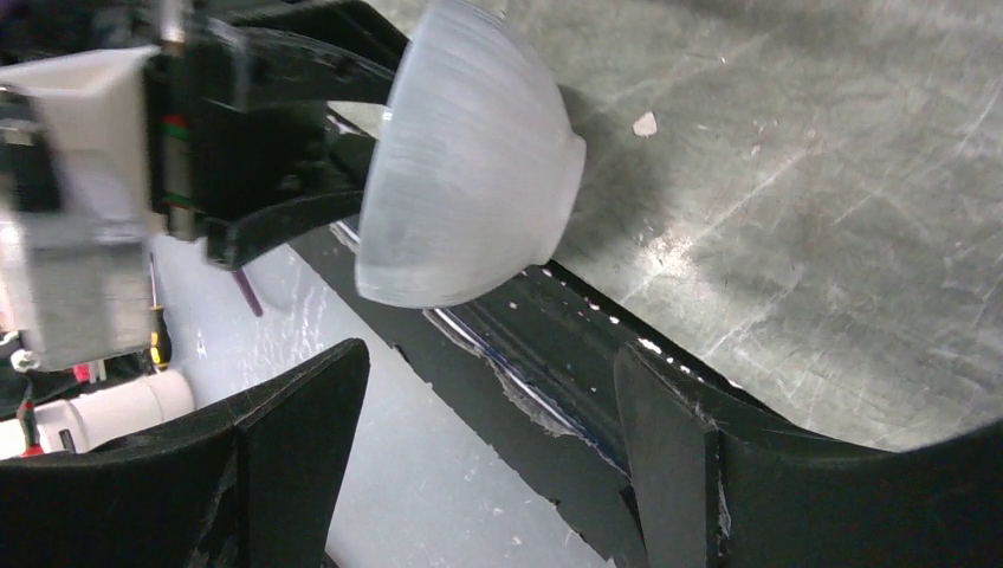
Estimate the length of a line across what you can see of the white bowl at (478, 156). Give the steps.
True span ≈ 9.3 cm
Edges: (439, 305), (514, 34)
Apparent span = √((514 - 439)² + (305 - 34)²) = 281 px
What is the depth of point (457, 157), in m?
0.153
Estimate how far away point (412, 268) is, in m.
0.167
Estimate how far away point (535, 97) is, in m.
0.168
